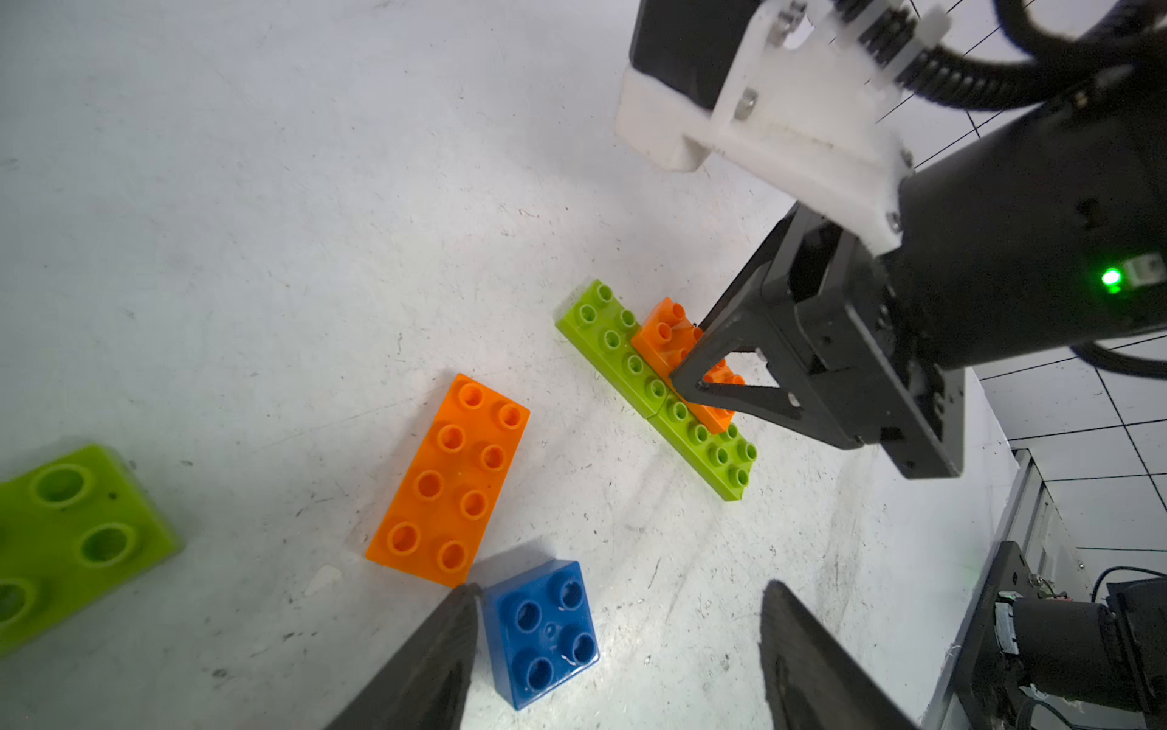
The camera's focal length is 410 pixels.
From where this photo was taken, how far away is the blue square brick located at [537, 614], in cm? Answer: 13 centimeters
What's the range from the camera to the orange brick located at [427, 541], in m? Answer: 0.13 meters
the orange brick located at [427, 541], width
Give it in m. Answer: 0.03 meters
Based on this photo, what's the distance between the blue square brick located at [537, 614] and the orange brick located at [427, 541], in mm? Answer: 41 millimeters
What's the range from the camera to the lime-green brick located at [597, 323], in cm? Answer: 19 centimeters
